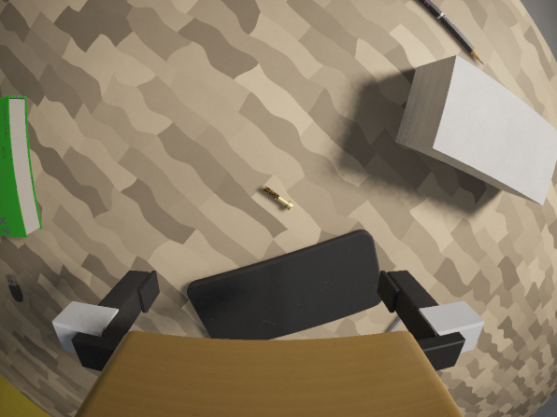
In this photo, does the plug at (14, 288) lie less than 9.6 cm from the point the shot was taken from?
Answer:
no
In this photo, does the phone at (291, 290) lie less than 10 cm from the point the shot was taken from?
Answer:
no
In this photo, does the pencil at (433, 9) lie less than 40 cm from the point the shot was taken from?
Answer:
yes
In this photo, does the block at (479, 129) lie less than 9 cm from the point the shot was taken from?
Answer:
no
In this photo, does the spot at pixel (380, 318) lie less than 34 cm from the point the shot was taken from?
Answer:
yes
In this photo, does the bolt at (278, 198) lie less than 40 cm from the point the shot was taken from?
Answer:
yes
